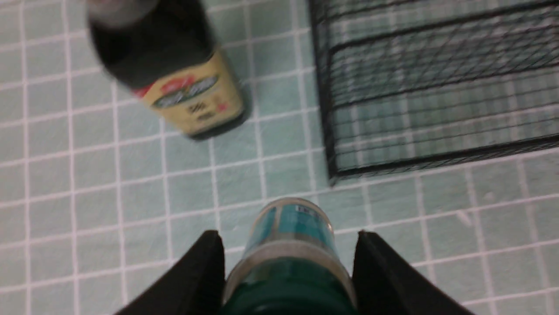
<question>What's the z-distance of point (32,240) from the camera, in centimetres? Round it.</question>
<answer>40</answer>
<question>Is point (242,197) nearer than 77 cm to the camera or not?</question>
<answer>yes</answer>
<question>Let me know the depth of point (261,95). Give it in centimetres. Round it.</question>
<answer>40</answer>
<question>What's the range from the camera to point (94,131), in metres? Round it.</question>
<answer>0.41</answer>
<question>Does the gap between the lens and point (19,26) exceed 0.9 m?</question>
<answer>no</answer>
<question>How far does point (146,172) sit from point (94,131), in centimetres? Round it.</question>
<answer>7</answer>
